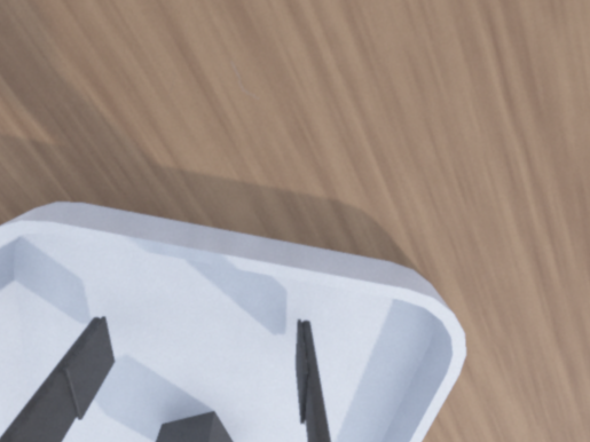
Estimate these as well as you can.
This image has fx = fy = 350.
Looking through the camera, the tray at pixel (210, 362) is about 13.0 centimeters away.
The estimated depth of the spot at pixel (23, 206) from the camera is 10.8 centimeters.
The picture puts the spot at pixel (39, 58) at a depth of 9.4 centimeters.
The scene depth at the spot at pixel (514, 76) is 10.3 centimeters.
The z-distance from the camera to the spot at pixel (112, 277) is 11.5 centimeters.
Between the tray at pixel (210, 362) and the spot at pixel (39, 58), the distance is 11.3 centimeters.
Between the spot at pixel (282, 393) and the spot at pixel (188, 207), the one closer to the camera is the spot at pixel (188, 207).
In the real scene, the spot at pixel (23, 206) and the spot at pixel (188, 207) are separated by 5.5 centimeters, point to point.
